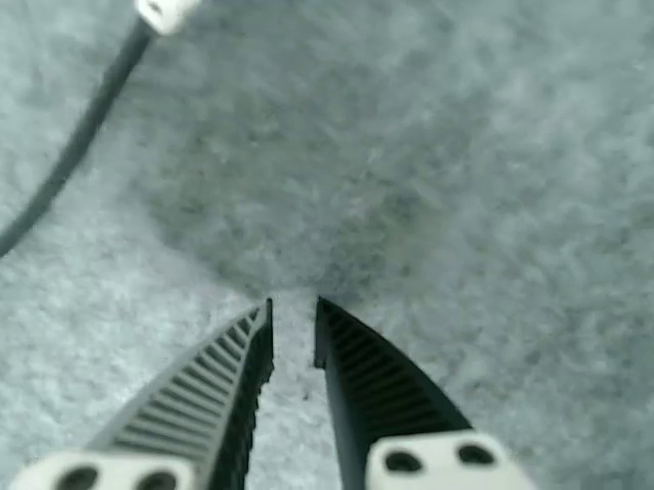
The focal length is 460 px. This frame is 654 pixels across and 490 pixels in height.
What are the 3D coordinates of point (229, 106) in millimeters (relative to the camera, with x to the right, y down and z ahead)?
(-24, -34, 115)

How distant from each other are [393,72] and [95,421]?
0.14 metres

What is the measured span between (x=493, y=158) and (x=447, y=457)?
0.231 feet

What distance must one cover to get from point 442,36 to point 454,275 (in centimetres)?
5.8

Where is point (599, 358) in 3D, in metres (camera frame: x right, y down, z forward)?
(0.072, 0.030, 0.122)

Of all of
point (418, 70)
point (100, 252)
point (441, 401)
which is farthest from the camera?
point (100, 252)

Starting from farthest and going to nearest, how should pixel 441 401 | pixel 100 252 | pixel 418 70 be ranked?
1. pixel 100 252
2. pixel 418 70
3. pixel 441 401

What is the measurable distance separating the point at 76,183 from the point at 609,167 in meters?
0.14

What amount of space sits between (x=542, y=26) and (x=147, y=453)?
115mm

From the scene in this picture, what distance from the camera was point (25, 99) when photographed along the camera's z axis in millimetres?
121

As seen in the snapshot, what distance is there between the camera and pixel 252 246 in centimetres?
12.5

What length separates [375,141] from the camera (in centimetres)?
11.3

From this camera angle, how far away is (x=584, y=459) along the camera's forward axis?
0.430 ft

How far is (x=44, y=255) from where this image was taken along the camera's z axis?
0.439 ft

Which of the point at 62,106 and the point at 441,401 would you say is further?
the point at 62,106

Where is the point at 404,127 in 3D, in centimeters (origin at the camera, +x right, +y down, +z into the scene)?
(1.9, -2.9, 11.1)

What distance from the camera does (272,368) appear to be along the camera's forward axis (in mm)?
120

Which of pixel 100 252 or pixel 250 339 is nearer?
pixel 250 339

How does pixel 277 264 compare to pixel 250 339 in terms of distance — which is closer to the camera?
pixel 250 339

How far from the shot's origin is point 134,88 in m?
0.12

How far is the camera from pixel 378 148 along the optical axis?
11.3 cm

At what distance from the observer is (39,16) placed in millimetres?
114

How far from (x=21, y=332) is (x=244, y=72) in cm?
10.6
